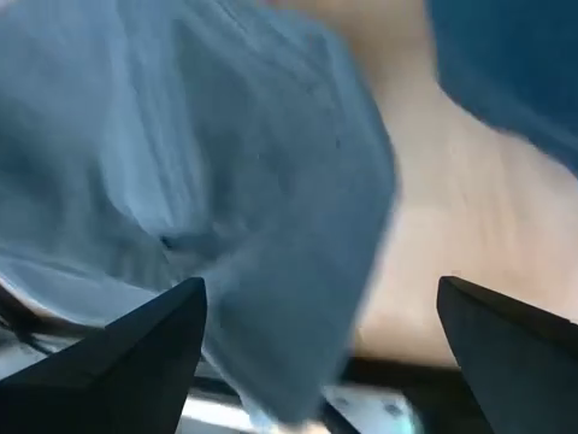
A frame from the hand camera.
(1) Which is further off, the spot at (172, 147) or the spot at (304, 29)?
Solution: The spot at (172, 147).
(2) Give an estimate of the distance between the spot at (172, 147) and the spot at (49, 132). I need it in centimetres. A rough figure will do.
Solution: About 6 cm.
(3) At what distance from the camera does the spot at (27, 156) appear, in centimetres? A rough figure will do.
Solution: About 16 cm.
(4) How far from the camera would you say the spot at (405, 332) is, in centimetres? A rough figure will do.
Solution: About 22 cm.
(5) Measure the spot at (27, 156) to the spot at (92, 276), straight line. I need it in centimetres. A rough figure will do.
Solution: About 6 cm.
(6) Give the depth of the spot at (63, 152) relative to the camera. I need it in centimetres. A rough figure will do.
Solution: About 17 cm.
